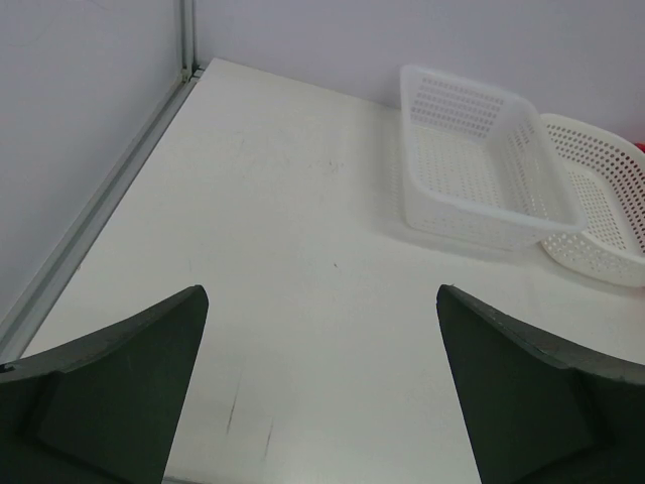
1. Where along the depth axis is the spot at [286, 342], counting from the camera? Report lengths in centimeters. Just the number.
44.9
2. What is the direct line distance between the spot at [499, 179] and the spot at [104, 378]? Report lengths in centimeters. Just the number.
75.1
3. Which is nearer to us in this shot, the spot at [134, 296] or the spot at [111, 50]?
spot at [134, 296]
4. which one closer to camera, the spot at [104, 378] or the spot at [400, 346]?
spot at [104, 378]
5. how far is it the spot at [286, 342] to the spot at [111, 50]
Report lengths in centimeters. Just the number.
44.2
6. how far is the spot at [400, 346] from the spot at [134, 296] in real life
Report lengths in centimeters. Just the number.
31.4
